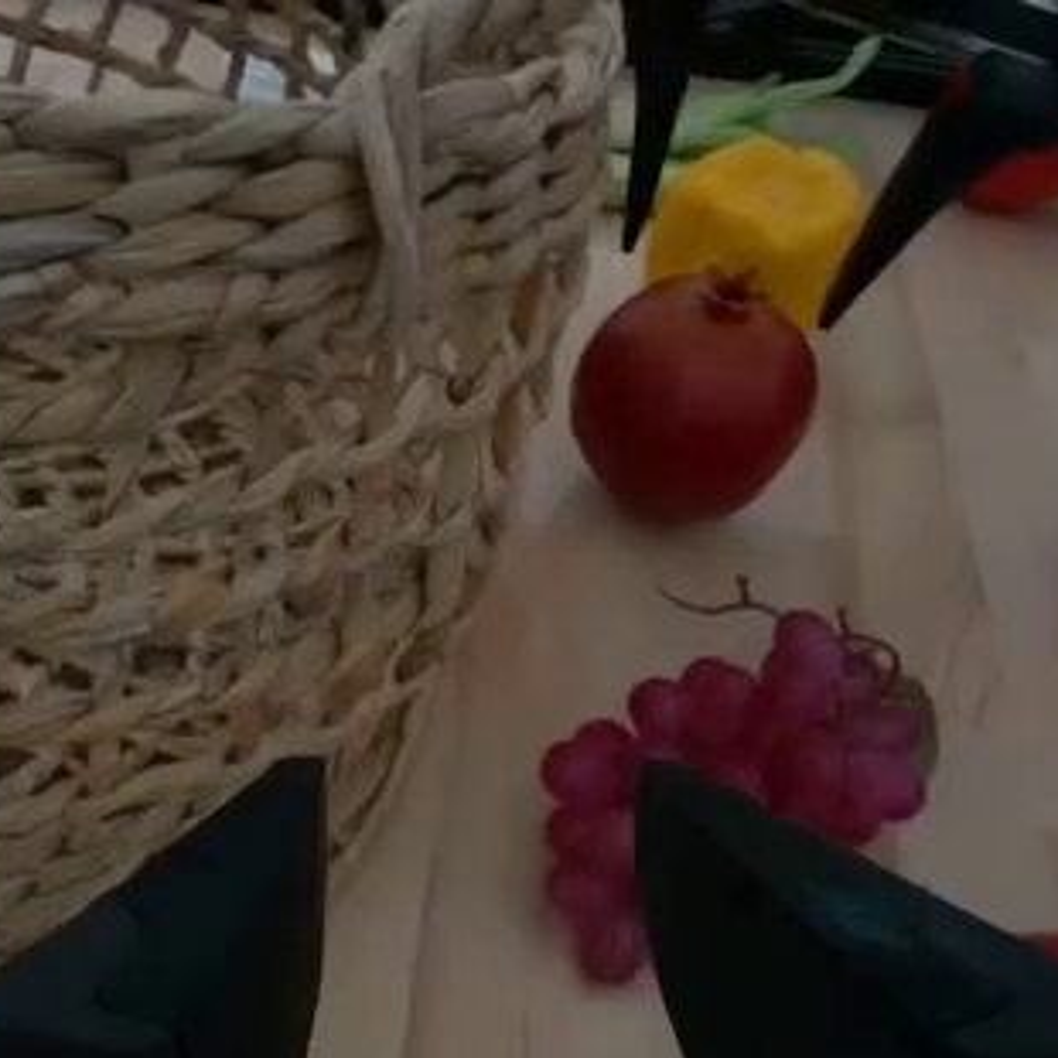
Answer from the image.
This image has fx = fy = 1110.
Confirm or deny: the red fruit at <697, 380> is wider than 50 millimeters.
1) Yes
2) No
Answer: 1)
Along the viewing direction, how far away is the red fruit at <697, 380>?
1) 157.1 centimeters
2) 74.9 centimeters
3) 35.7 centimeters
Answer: 3)
